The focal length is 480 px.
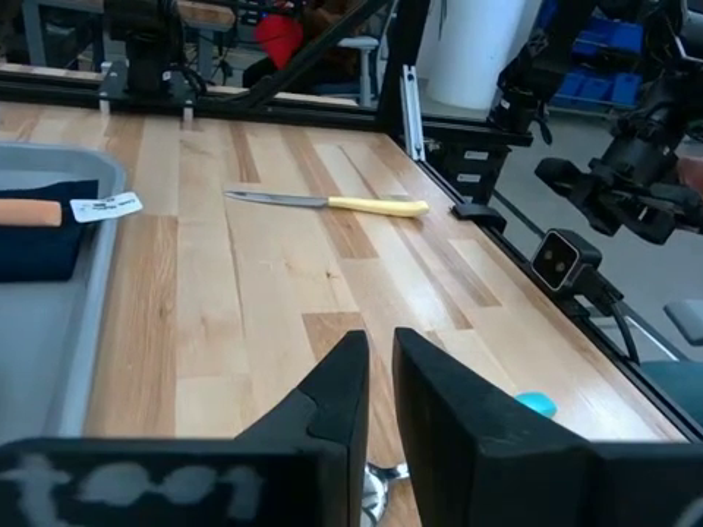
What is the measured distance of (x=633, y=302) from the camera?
2.175 m

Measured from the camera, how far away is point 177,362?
0.290 metres

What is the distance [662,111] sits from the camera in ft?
1.371

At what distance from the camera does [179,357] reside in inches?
11.57

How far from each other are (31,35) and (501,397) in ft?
6.560

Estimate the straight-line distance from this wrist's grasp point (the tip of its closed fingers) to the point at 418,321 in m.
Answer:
0.266

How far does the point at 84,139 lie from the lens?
541 millimetres

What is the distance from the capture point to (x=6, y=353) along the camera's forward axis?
0.877 ft

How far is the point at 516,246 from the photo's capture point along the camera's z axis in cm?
49.9

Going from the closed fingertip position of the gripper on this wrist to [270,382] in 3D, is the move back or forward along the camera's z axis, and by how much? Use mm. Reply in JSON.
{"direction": "forward", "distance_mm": 181}

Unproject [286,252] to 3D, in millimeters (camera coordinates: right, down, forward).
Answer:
(-58, -10, 420)

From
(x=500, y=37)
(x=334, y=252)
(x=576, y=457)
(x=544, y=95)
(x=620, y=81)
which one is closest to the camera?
(x=576, y=457)

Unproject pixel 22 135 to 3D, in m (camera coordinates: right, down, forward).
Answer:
(-0.367, -0.143, 0.517)

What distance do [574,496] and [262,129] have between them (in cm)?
69.1

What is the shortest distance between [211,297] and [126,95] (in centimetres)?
42.8

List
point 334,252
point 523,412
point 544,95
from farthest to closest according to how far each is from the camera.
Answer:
point 544,95 > point 334,252 > point 523,412

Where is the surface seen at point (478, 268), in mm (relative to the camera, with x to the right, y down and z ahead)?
(121, 5, 458)

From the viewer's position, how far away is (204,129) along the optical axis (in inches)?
25.12

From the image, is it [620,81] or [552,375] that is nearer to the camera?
[552,375]

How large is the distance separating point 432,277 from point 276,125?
1.320 feet

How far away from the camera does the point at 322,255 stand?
427mm

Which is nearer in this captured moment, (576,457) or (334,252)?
(576,457)

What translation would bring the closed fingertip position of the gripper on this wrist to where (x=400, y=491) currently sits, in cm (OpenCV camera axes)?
(1.8, 9.9, 13.7)

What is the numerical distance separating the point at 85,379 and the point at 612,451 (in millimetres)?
262

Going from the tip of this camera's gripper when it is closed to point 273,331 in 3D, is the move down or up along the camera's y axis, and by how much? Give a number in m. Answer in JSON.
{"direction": "down", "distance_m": 0.027}

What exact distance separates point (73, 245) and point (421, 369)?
33.6 cm

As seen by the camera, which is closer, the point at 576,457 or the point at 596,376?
the point at 576,457
